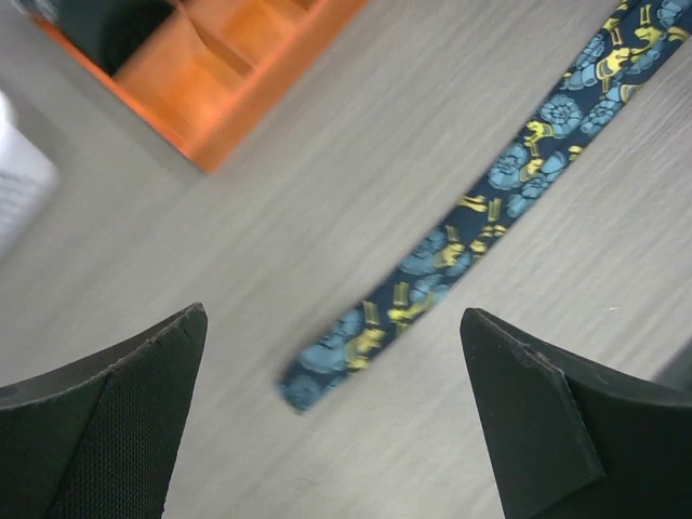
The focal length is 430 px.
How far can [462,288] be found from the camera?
34.8cm

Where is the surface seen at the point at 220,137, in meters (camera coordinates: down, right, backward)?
(-0.101, -0.104, -0.346)

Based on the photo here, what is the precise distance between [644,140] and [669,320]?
0.490 feet

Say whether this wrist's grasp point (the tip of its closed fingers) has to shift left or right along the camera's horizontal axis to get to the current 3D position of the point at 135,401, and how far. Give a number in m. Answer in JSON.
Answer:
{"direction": "left", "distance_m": 0.045}

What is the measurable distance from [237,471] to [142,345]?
11.29 inches

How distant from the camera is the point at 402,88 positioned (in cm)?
37.3

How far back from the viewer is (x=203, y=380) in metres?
0.36

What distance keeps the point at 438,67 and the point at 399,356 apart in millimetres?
253

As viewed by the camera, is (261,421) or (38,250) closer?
(261,421)

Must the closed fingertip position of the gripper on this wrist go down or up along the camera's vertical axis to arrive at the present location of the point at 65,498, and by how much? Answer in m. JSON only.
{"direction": "down", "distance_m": 0.023}

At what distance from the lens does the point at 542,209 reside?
1.151 feet

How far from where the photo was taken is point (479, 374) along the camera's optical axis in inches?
5.20

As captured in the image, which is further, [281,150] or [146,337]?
[281,150]

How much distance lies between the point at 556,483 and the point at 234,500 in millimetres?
325

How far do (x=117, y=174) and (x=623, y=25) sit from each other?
46.3 centimetres

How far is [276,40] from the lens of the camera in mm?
382

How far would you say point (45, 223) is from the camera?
0.39 meters

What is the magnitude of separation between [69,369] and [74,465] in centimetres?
2.3

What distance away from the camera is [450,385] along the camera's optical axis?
33.9 centimetres

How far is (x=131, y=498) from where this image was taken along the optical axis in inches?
3.72

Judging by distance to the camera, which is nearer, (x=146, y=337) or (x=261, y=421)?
(x=146, y=337)

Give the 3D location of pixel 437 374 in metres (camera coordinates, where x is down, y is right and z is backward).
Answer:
(0.091, 0.073, -0.341)

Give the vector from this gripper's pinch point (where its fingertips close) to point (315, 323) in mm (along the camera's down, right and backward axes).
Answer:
(33, -23, -205)

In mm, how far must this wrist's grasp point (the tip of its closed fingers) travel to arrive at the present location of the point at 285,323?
215

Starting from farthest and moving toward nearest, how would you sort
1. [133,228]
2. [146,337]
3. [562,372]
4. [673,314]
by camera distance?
[133,228], [673,314], [146,337], [562,372]

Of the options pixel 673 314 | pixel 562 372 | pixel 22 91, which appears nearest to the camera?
pixel 562 372

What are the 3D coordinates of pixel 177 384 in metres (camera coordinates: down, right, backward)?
(0.035, -0.049, -0.122)
